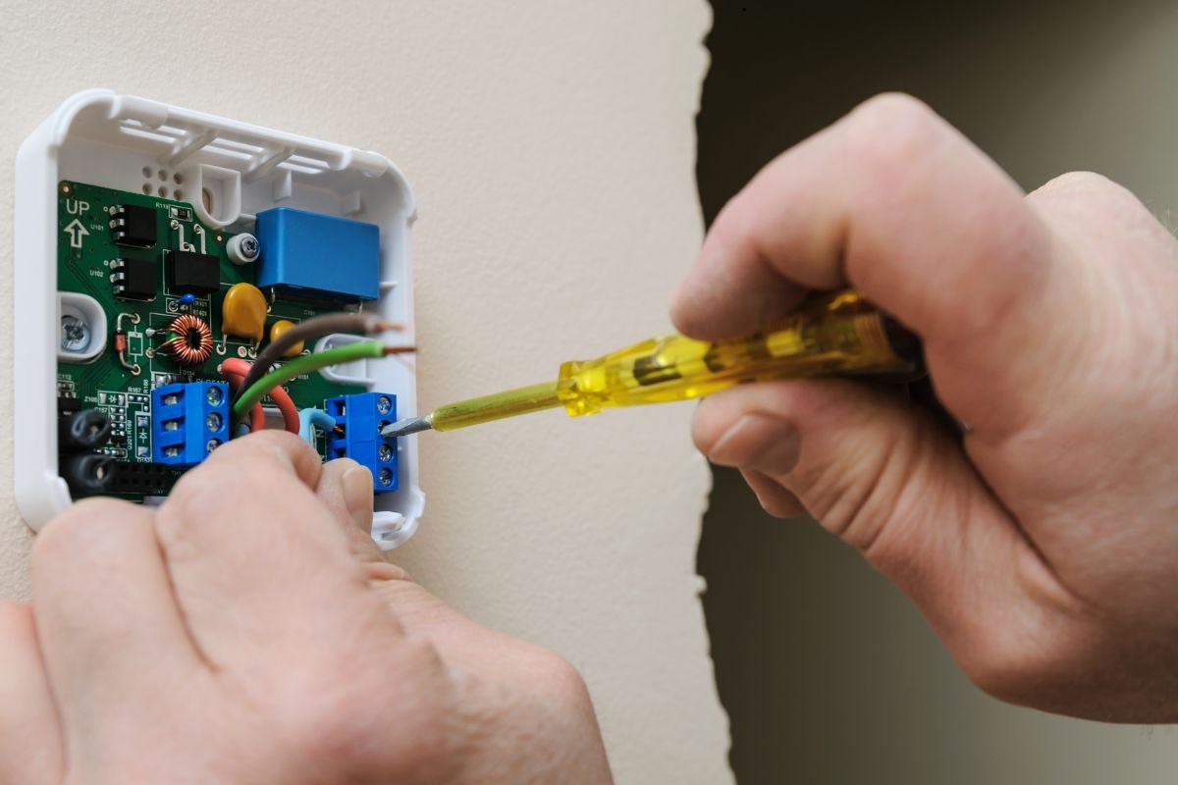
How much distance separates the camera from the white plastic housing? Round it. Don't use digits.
thirty-six centimetres

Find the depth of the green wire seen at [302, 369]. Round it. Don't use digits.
thirty centimetres

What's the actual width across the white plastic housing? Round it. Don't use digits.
nine centimetres

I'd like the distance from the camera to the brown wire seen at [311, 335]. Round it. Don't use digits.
twenty-nine centimetres

